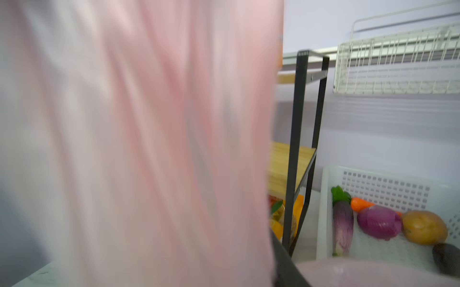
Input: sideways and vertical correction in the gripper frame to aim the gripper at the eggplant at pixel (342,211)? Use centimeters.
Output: Move 27.9 cm to the right and 23.1 cm down.
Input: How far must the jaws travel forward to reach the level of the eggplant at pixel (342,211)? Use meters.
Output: 0.205 m ahead.
